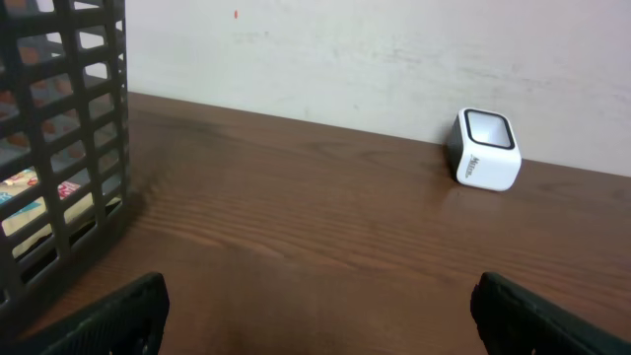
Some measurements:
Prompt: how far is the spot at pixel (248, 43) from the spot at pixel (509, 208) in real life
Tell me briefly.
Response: About 48.5cm.

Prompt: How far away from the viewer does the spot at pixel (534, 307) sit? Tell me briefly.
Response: 7.1cm or so.

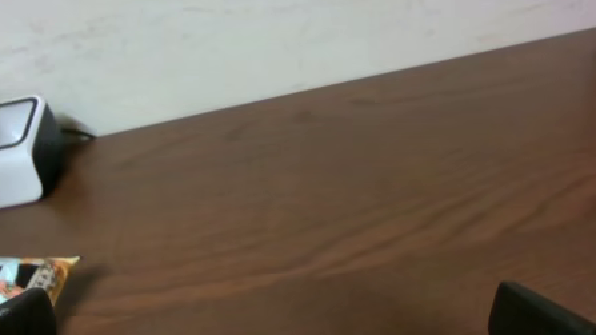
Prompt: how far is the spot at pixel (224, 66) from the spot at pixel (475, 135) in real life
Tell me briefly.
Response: About 31.8cm.

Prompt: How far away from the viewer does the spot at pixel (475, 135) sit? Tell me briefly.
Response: 45.6cm or so.

